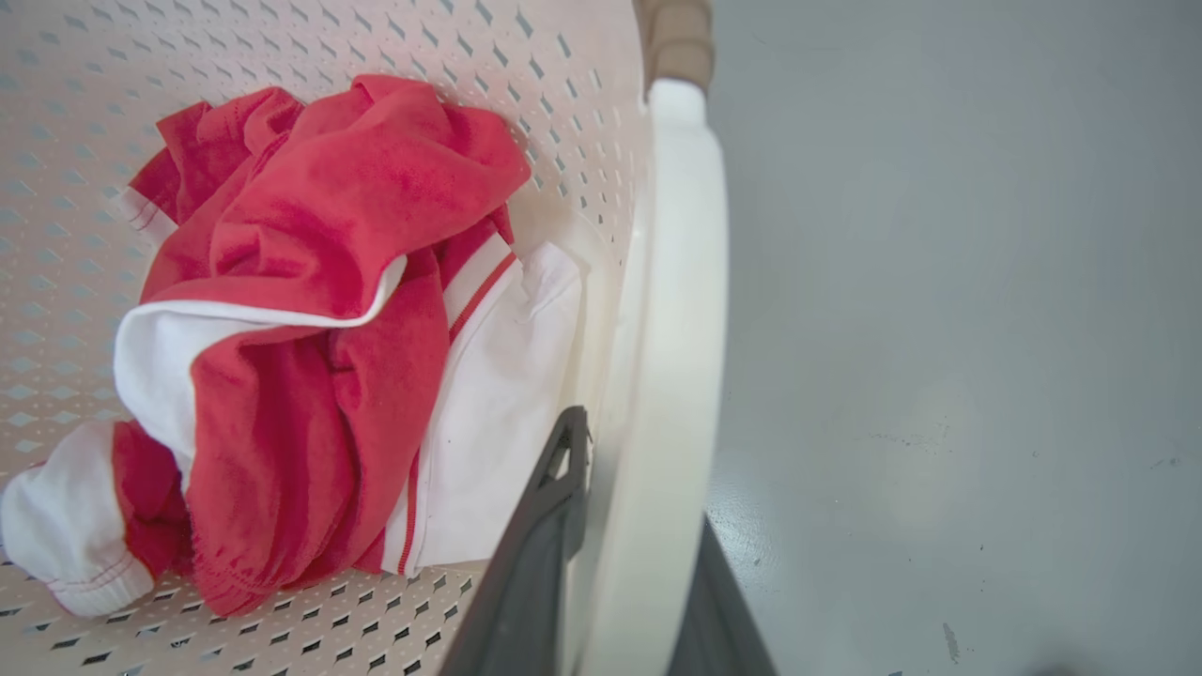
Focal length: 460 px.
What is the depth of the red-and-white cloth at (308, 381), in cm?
15.2
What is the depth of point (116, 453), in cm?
13.9
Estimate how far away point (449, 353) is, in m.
0.164
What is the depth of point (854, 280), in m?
0.212
